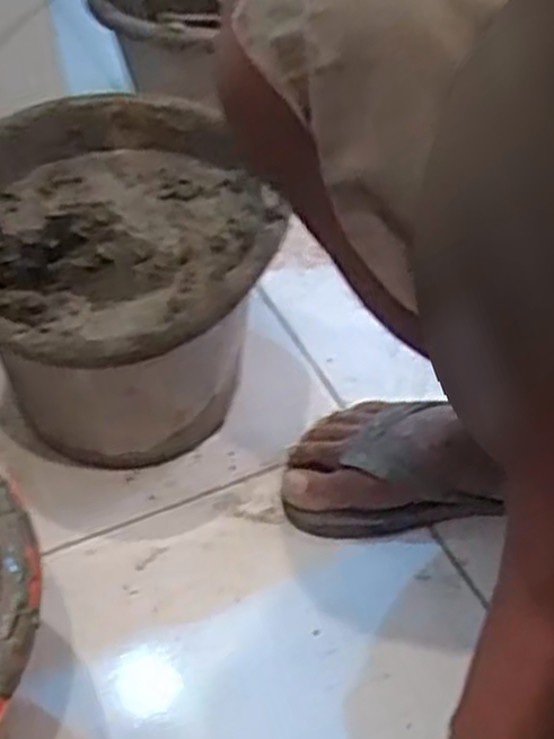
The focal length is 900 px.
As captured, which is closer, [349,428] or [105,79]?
[349,428]

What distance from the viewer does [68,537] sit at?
677mm

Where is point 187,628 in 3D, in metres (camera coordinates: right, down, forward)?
(-0.064, 0.187, 0.625)

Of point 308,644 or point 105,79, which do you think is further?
point 105,79

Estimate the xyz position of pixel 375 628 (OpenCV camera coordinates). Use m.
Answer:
(0.070, 0.187, 0.631)

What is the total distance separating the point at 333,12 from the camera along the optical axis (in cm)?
36.1

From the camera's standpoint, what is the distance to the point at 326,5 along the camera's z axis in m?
0.360

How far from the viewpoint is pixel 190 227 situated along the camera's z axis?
2.308 ft

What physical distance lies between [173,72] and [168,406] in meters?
0.349

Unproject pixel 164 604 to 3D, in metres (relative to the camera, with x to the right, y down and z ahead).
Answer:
(-0.084, 0.174, 0.644)

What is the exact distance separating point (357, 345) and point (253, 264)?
236 mm

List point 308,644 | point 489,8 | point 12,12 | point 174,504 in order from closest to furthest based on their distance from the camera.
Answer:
point 489,8, point 308,644, point 174,504, point 12,12

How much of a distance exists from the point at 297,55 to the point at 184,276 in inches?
11.91

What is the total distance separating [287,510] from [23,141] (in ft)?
1.157

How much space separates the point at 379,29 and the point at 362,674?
16.41 inches

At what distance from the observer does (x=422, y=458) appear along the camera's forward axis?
67.2 cm

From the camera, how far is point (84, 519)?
69.1 cm

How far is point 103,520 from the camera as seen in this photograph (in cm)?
69.2

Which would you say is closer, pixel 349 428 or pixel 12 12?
pixel 349 428

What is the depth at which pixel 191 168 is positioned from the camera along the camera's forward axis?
74.5cm

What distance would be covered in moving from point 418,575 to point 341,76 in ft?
1.313

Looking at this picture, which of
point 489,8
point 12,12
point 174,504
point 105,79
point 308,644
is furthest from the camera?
point 105,79

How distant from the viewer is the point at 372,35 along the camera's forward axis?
14.23 inches
